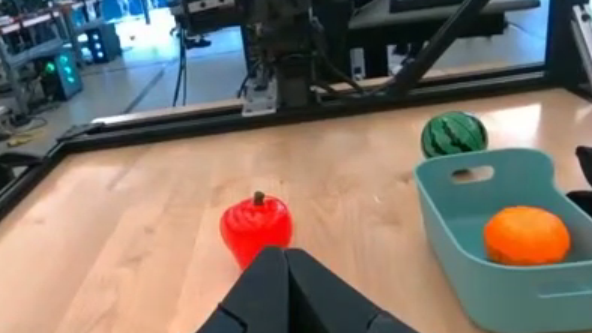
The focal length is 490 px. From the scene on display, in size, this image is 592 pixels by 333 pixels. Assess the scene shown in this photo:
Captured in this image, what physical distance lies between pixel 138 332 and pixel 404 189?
0.281 m

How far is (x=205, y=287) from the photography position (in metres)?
0.381

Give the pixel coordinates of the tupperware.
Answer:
(466,252)

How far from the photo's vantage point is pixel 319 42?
683mm

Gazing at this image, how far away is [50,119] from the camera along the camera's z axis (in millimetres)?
3675

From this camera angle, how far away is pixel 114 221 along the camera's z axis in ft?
1.655

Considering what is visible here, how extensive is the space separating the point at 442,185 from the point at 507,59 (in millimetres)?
497

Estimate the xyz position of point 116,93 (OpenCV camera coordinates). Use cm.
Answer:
(-154.0, -62.5, 405.8)

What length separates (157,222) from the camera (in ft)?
1.615

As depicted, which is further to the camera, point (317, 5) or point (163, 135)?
point (163, 135)

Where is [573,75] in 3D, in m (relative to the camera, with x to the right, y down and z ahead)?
(0.359, -0.118, 0.679)

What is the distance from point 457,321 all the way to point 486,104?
0.428 meters

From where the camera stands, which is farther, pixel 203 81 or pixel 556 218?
pixel 203 81

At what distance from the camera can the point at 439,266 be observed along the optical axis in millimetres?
370

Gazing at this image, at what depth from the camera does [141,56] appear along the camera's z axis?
527.5cm

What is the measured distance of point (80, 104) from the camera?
3.939m

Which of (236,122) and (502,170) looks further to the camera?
(236,122)

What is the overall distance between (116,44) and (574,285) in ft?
16.670
